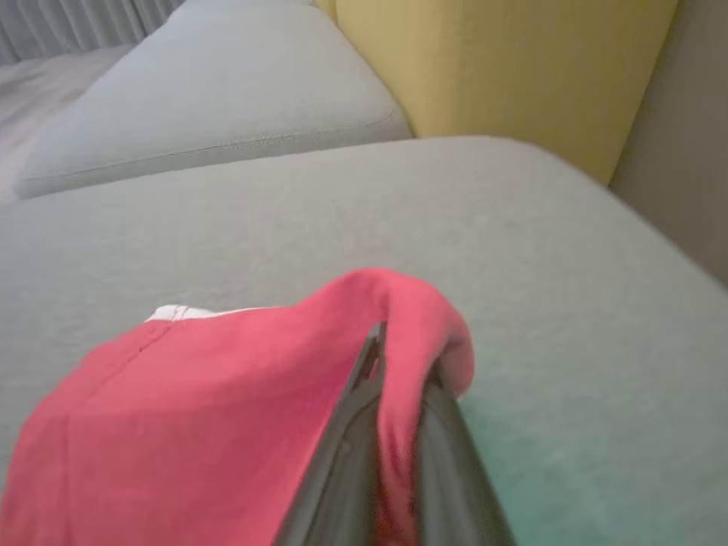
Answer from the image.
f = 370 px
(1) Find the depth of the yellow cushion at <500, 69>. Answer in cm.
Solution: About 44.5 cm from the camera.
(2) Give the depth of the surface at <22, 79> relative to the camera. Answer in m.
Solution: Roughly 2.527 m.
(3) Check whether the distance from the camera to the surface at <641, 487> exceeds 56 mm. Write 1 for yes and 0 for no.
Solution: 1
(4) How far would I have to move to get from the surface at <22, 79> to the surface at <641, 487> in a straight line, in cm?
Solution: Looks like 356.0 cm.
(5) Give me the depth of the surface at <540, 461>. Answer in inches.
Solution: About 5.8 in from the camera.
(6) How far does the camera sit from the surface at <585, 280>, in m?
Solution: The depth is 0.224 m.
